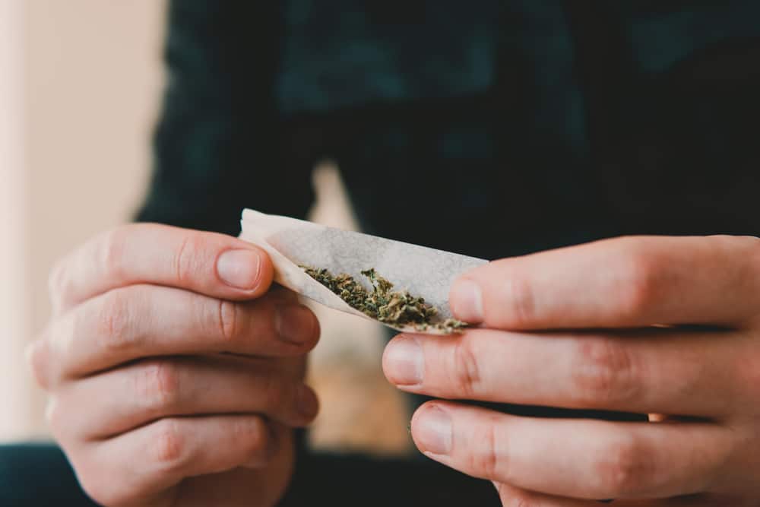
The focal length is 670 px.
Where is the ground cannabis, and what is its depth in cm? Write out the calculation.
Location: (384, 301)
Opposite edges: (301, 267), (460, 328)
Span in the image = sqrt((460 - 301)**2 + (328 - 267)**2) = 170 px
Physical span ~ 4.2 cm
Distance = focal length * physical span / span in the image = 670 * 4.2 / 170 = 16.6 cm
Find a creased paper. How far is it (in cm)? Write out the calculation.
Location: (352, 261)
Opposite edges: (240, 236), (486, 261)
Span in the image = sqrt((486 - 240)**2 + (261 - 236)**2) = 247 px
Physical span ~ 6.3 cm
Distance = focal length * physical span / span in the image = 670 * 6.3 / 247 = 17.1 cm
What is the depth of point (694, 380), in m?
0.145
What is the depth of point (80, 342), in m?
0.182
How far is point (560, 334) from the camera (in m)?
0.148
